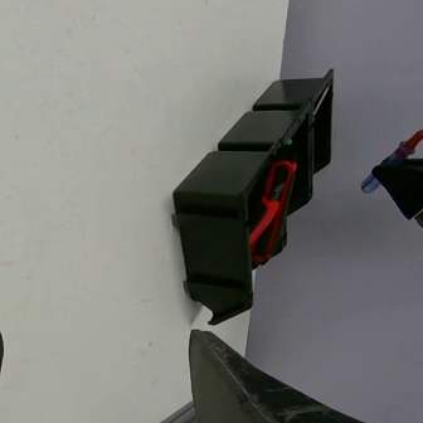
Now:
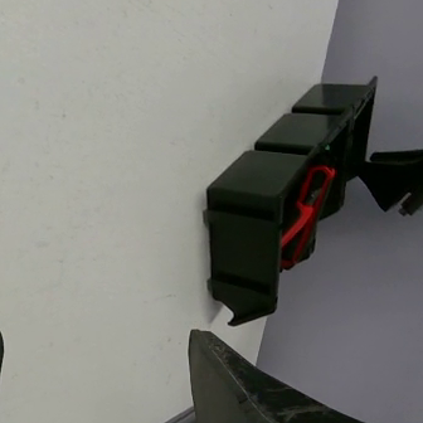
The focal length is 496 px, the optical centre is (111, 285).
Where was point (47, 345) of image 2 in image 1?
[23, 361]
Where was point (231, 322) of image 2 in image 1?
[211, 322]
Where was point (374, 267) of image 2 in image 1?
[350, 254]
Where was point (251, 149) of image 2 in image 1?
[214, 150]
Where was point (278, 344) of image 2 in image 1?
[265, 338]
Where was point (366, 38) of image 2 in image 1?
[321, 32]
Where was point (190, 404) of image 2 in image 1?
[179, 407]
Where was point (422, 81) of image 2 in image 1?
[378, 69]
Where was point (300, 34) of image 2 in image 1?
[253, 34]
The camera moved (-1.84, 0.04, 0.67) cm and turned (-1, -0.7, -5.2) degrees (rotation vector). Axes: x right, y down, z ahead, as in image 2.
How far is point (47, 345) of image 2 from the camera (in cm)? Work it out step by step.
Same point in image 1: (23, 361)
Lens distortion: small
Corrected for the turn = (23, 361) rotated by (1, 0.7, 5.2) degrees = (23, 344)
Disparity in x = 23 − 47 = -24 px
Pixels from centre = 23 − 111 = -88 px
Depth = (focal length × move right − pixels from centre × move ahead) / disparity = (496 × (-1.84) − (-88) × 0.67) / (-24) = (-912.64 − (-58.96)) / (-24) = -853.68 / (-24) = 35.6 cm
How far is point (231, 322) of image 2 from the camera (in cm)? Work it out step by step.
Same point in image 1: (211, 322)
Lens distortion: small
Corrected for the turn = (211, 322) rotated by (1, 0.7, 5.2) degrees = (214, 323)
Disparity in x = 214 − 231 = -17 px
Pixels from centre = 214 − 111 = 103 px
Depth = (focal length × move right − pixels from centre × move ahead) / disparity = (496 × (-1.84) − 103 × 0.67) / (-17) = (-912.64 − 69.01) / (-17) = -981.65 / (-17) = 57.7 cm
